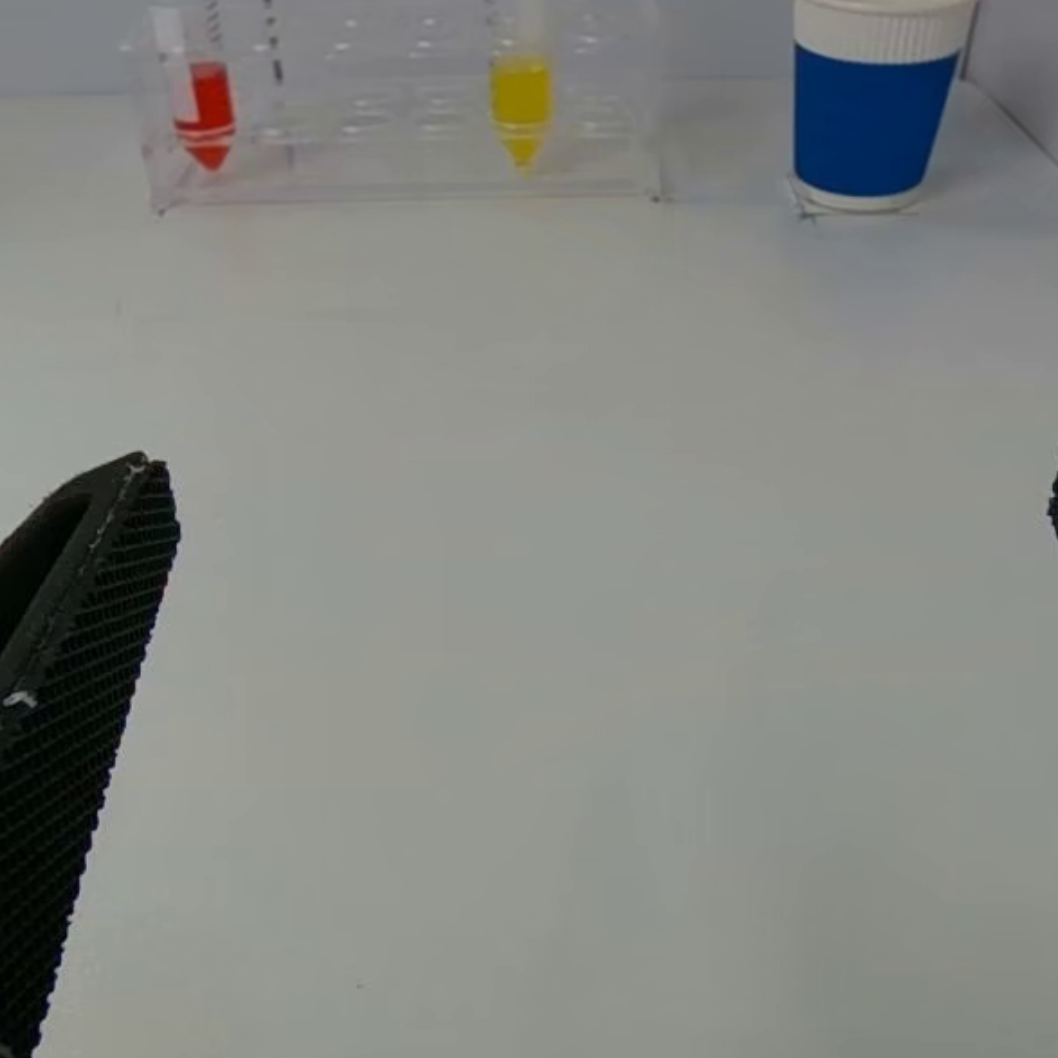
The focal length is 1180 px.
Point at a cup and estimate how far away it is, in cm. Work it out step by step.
Position in the image: (880, 6)
Edge pixels: (795, 86), (950, 86)
Apparent size = 950 - 795 = 155 px
Real size ~ 6.4 cm
Depth = focal length * real size / apparent size = 1180 * 6.4 / 155 = 48.7 cm
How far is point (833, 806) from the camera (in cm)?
26.9
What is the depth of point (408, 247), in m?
0.509
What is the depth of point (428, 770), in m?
0.281
